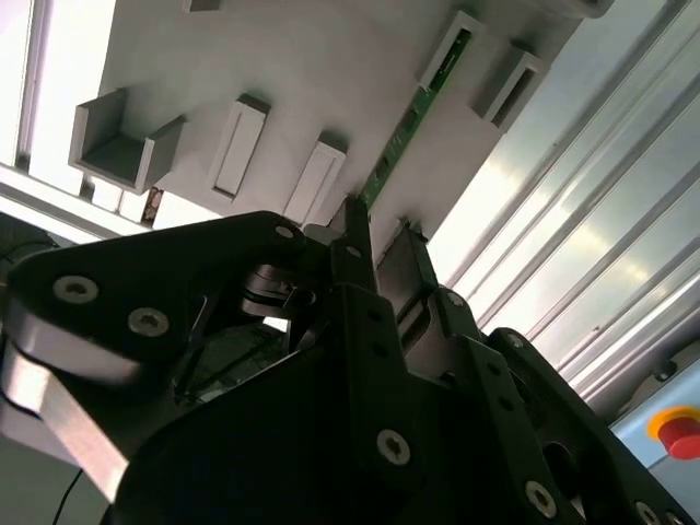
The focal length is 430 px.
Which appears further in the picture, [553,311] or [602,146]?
[553,311]

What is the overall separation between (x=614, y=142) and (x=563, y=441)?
21.1 cm

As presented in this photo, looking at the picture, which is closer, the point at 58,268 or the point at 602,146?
the point at 58,268

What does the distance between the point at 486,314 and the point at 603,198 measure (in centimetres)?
10.8

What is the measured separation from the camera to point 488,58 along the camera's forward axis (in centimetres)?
21.7

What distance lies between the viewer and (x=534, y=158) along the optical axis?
0.825 ft

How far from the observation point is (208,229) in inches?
3.82

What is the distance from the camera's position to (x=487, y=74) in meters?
0.221

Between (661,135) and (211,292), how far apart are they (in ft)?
0.871

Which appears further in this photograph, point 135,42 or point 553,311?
point 553,311

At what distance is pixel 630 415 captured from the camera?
31.1 cm

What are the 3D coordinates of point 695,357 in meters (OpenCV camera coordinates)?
(0.235, 0.066, 0.291)

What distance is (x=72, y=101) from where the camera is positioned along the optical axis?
244 millimetres

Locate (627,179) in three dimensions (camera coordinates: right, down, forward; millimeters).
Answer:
(166, -48, 256)

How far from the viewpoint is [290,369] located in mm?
78

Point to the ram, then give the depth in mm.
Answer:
(407,130), 231 mm

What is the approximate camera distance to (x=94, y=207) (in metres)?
0.279

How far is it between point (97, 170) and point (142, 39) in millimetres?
70
